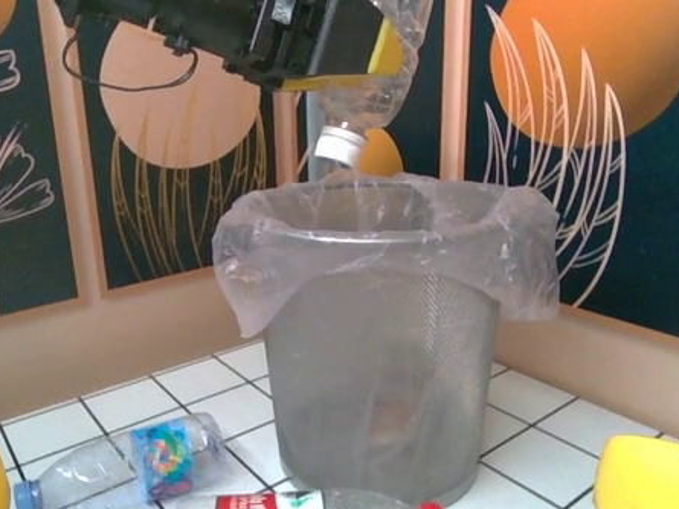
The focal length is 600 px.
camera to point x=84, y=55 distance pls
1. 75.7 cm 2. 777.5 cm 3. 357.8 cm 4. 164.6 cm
1
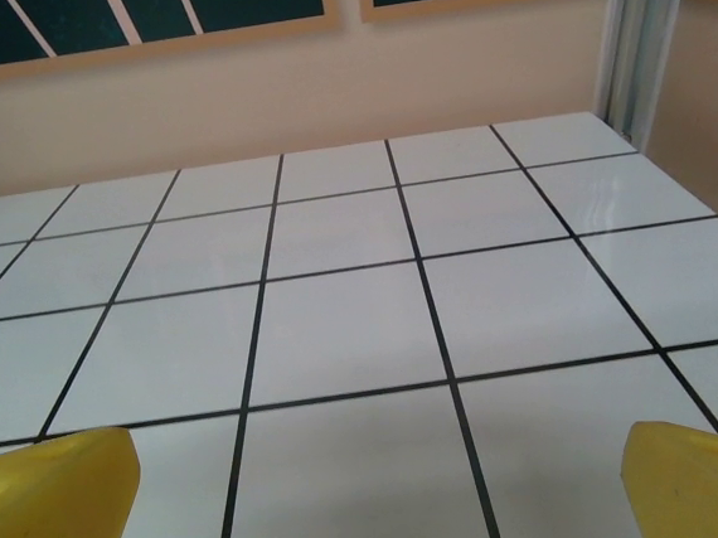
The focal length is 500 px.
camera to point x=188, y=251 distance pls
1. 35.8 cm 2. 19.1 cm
1
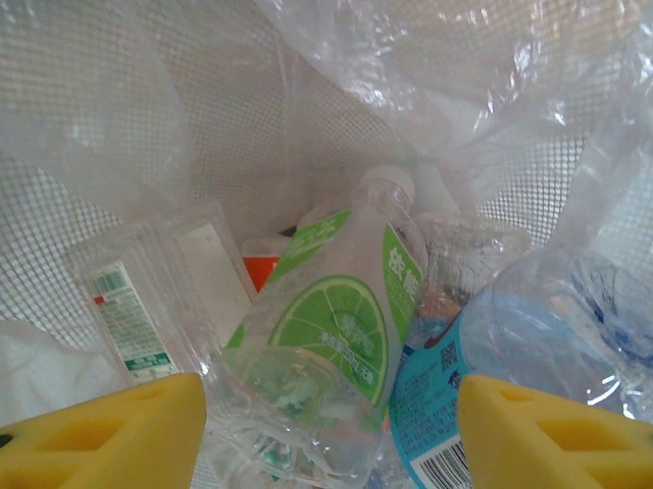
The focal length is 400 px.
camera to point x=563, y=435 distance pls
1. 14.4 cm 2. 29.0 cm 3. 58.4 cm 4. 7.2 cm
4
